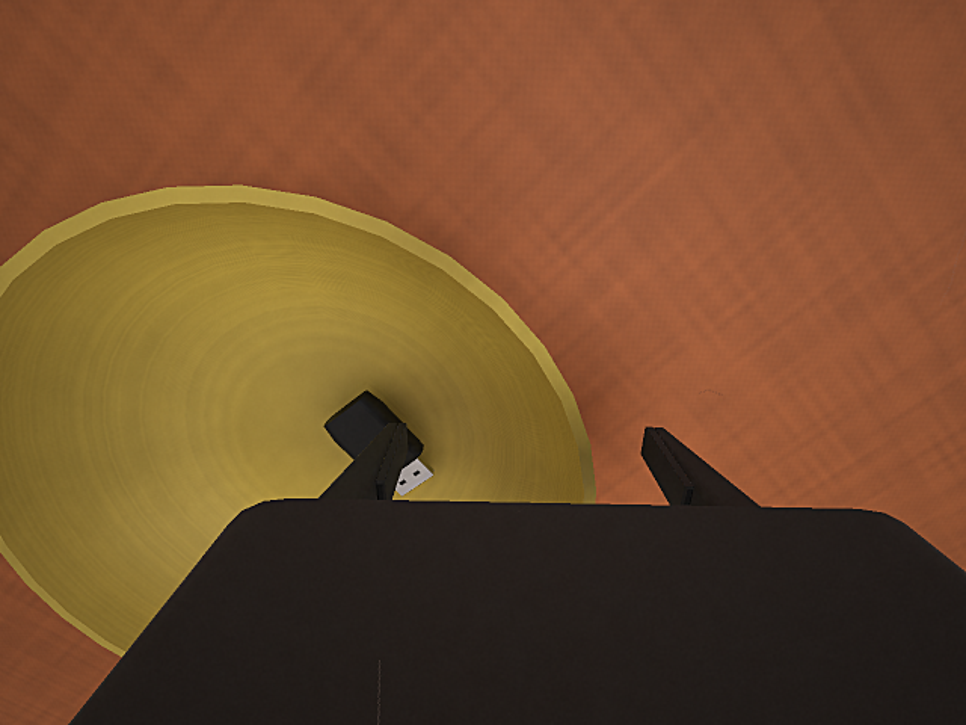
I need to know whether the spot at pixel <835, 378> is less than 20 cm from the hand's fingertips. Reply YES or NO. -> YES
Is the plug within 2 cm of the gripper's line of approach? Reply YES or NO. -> NO
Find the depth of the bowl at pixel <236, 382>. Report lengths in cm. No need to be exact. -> ~13 cm
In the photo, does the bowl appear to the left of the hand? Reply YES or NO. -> YES
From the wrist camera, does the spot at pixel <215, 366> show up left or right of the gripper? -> left
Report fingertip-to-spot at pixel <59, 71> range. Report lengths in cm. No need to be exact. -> ~15 cm
